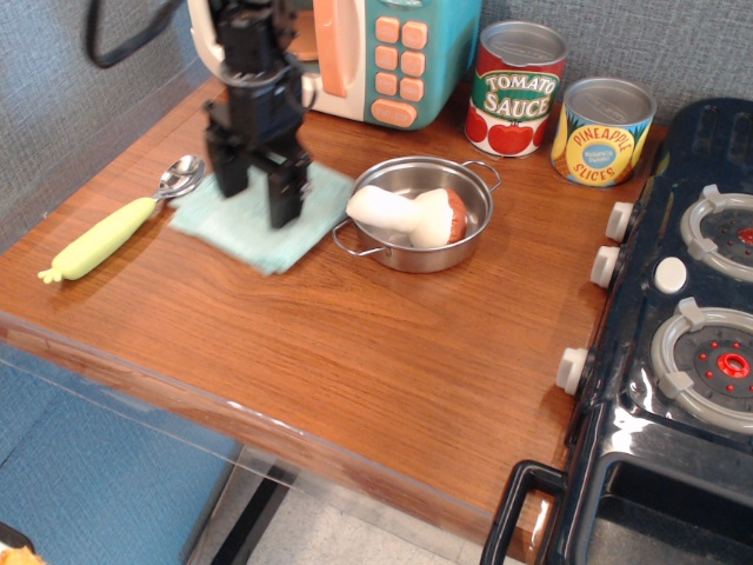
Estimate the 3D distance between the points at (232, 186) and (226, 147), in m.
0.035
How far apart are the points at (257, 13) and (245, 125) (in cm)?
7.3
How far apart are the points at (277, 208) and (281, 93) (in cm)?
7.8
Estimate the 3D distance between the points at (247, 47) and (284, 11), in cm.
3.2
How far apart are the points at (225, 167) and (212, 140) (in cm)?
2.5
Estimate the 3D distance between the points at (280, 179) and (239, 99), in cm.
5.8
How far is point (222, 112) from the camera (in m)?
0.508
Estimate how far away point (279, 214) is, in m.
0.502
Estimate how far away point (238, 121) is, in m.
0.483
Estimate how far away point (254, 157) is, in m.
0.502
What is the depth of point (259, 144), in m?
0.481
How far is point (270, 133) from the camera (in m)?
0.487
